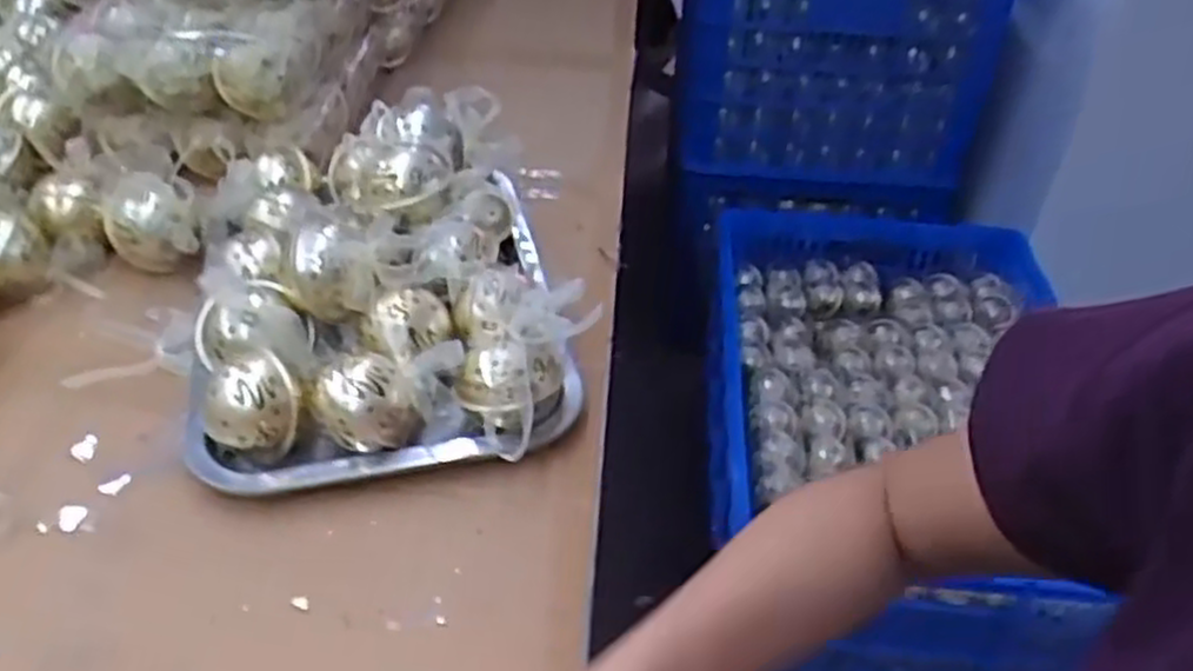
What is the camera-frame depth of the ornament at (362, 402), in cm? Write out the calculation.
Edges: (312, 402), (420, 402)
Physical span parallel to the image plane ≈ 5.6 cm
Span in pixels = 420 - 312 = 108 px
Focal length ≈ 890 px
Distance from the camera = focal length * physical span / span in pixels = 890 * 5.6 / 108 = 46.1 cm
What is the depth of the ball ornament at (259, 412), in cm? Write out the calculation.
Edges: (256, 349), (256, 461)
Physical span parallel to the image plane ≈ 5.8 cm
Span in pixels = 461 - 349 = 112 px
Distance from the camera = focal length * physical span / span in pixels = 890 * 5.8 / 112 = 46.1 cm
